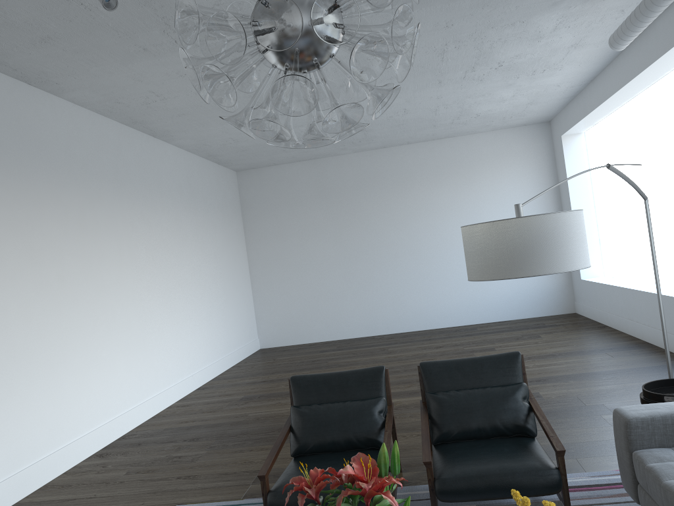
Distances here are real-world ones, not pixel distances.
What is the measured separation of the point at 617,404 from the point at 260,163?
279 inches

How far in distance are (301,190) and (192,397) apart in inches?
179

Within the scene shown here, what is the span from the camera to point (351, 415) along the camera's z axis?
3480mm

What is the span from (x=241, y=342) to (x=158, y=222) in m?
3.17

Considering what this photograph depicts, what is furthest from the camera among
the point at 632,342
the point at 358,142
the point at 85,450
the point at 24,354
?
the point at 358,142

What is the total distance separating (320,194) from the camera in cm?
1034

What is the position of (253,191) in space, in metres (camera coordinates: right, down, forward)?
(-1.51, -1.11, 10.51)

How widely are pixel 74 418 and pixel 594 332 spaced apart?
6.31 m

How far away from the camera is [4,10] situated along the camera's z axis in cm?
364

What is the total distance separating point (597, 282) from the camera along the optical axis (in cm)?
835

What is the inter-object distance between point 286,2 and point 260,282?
9569mm

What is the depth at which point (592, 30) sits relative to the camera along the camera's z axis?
216 inches

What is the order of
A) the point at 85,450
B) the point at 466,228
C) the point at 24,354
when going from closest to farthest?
the point at 466,228
the point at 24,354
the point at 85,450

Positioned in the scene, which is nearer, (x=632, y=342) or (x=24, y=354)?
(x=24, y=354)

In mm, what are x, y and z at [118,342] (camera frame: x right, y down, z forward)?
(-2174, 889, 5817)

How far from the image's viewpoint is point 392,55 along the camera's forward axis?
1.39 meters

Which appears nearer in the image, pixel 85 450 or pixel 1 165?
pixel 1 165

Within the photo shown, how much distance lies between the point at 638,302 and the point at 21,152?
660cm

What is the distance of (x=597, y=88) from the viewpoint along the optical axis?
23.8 feet

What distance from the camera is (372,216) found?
33.5 ft

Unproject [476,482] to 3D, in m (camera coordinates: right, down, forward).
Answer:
(0.66, 1.09, 2.78)

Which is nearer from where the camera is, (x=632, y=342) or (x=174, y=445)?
(x=174, y=445)

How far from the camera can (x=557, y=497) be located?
3084mm
